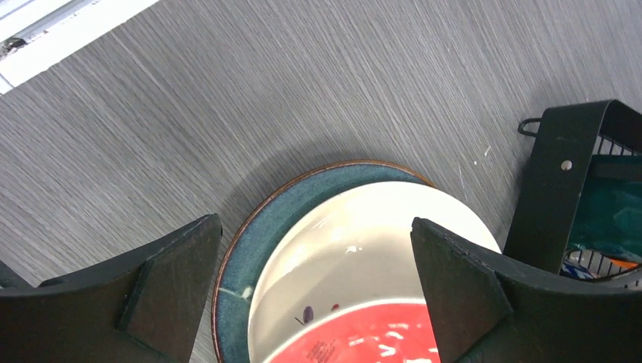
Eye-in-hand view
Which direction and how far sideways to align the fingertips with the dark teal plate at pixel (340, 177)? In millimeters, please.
17 mm right.
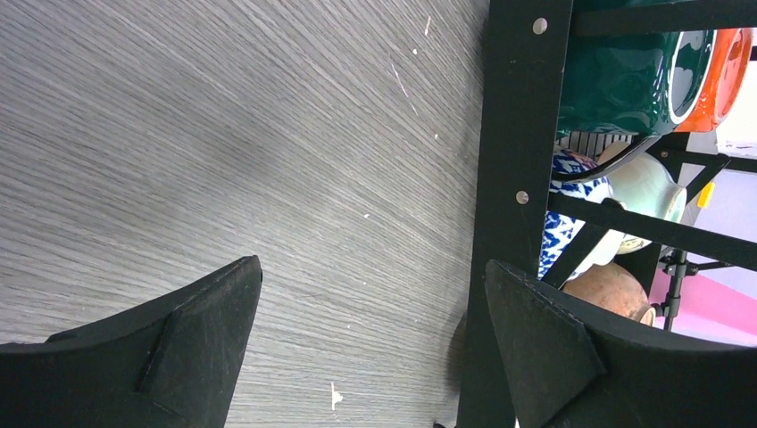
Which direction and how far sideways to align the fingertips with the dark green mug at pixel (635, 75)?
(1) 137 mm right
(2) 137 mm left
1
